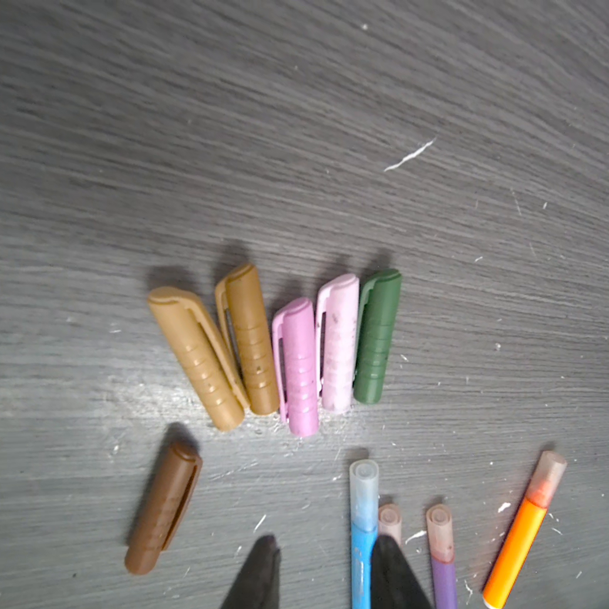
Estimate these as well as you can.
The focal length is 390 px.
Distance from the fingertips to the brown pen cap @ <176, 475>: 3 inches.
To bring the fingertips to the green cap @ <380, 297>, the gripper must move 1 inch right, 1 inch up and 4 inches forward.
